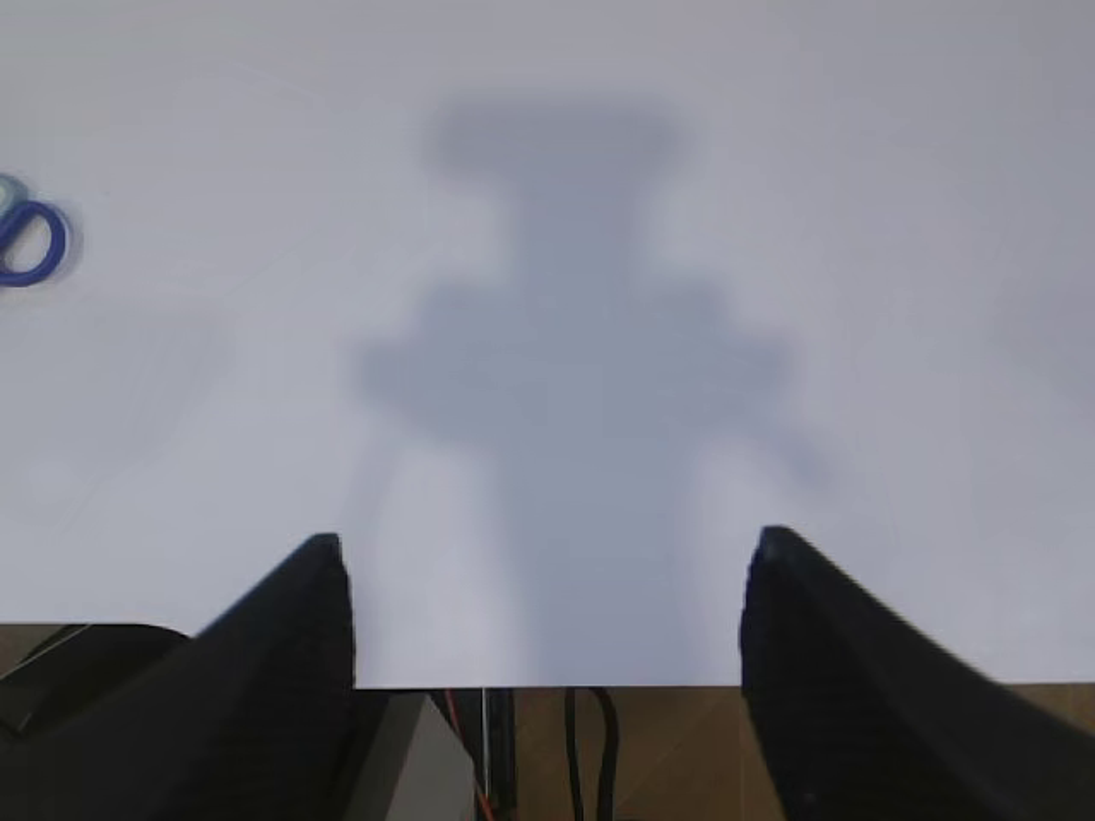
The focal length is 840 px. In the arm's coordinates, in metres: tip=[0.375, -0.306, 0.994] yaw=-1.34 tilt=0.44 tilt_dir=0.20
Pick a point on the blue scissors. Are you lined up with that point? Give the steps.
Blue scissors: pixel (21, 212)
Spot straight below the gripper: (524, 448)
Error right in the picture ≈ -0.195 m
Error up in the picture ≈ 0.093 m
Picture right, in the arm's axes = (cos(yaw), sin(yaw)) = (cos(-1.34), sin(-1.34)) = (0.229, -0.973)
Picture up, in the arm's axes = (-sin(yaw), cos(yaw)) = (0.973, 0.229)
Move = error right × picture right + error up × picture up = -0.195 × (0.229, -0.973) + 0.093 × (0.973, 0.229) = (0.046, 0.211) m
Target = tip + move = (0.375, -0.306) + (0.046, 0.211) = (0.421, -0.095) m
Distance to move = √(0.046² + 0.211²) = 0.216 m
Lined up (within 0.02 m)? 0.216 ≥ 0.02, so no
